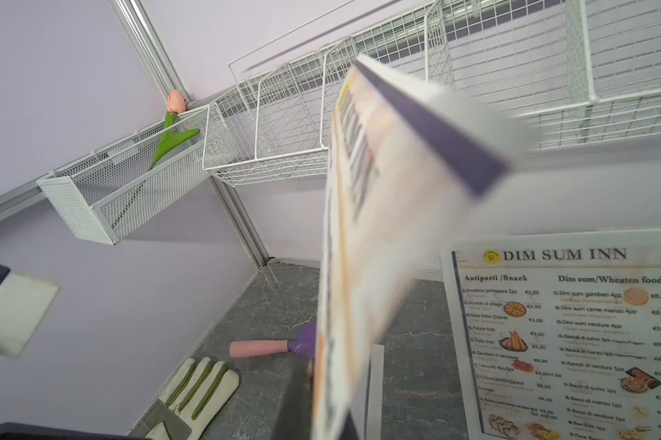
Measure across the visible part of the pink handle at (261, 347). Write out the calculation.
True size ~ 10.0 cm
Edges: (229, 350), (287, 346)
Apparent size = sqrt((287 - 229)**2 + (350 - 346)**2) = 58 px
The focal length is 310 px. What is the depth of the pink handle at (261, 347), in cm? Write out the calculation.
Distance from the camera = focal length * true size / apparent size = 310 * 10.0 / 58 = 53.4 cm
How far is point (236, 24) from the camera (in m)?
0.521
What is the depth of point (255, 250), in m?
0.793
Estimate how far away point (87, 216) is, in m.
0.425
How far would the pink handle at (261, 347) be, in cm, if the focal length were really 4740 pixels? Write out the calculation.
Distance from the camera = focal length * true size / apparent size = 4740 * 10.0 / 58 = 817.2 cm
